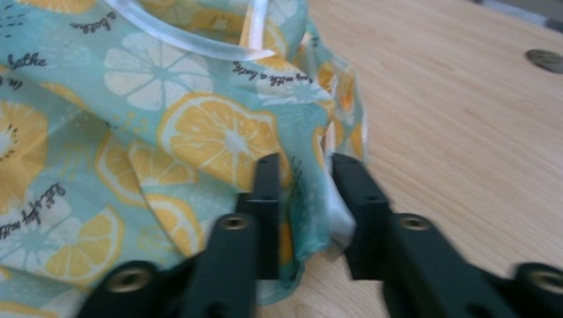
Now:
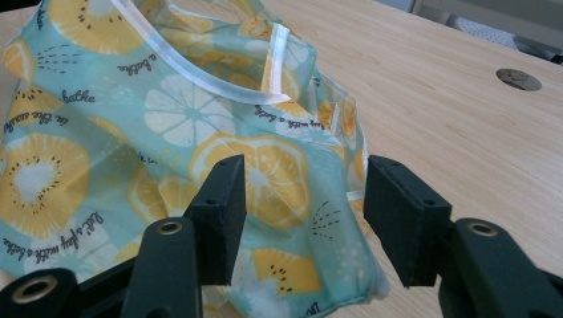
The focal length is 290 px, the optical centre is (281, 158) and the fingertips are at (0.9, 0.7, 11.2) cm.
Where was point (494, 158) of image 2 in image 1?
[517, 147]
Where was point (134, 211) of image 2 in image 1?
[101, 181]
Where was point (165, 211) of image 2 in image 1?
[136, 180]
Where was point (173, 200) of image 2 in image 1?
[144, 169]
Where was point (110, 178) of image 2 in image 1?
[73, 145]
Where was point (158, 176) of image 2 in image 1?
[127, 143]
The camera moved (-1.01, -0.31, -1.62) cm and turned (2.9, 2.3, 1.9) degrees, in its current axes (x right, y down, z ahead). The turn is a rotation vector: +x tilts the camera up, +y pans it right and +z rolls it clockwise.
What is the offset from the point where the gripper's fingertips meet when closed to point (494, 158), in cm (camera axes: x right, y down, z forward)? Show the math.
In image 1: (517, 147)
Lens distortion: small
Corrected for the turn = (517, 147) rotated by (-2.9, -2.3, -1.9) degrees = (498, 154)
Disparity in x = 498 - 494 = 4 px, too small to triangulate
Depth by eye: about 25.2 cm
Right of the camera: about 18.8 cm
Down from the camera: about 0.0 cm
Offset = (right, down, depth) - fingertips = (18.8, 0.0, 25.2) - (0.9, 0.7, 11.2) = (17.9, -0.7, 14.0) cm
Between the fingers? no
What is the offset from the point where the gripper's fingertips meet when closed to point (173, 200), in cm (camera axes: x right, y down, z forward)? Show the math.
In image 1: (144, 169)
Lens distortion: small
Corrected for the turn = (144, 169) rotated by (-2.9, -2.3, -1.9) degrees = (130, 189)
Disparity in x = 130 - 173 = -43 px
Pixels from centre = 130 - 281 = -151 px
Depth = (focal length * move right - pixels from centre * move ahead) / disparity = (290 * (-1.01) - (-151) * (-1.62)) / (-43) = (-292.9 - 244.62) / (-43) = -537.52 / (-43) = 12.5 cm
Right of the camera = (x - centre x) * depth / focal length = (173 - 281) * 12.5 / 290 = -4.7 cm
Down from the camera = (y - centre y) * depth / focal length = (200 - 158) * 12.5 / 290 = 1.8 cm
Offset = (right, down, depth) - fingertips = (-4.7, 1.8, 12.5) - (0.9, 0.7, 11.2) = (-5.6, 1.1, 1.3) cm
Between the fingers? no
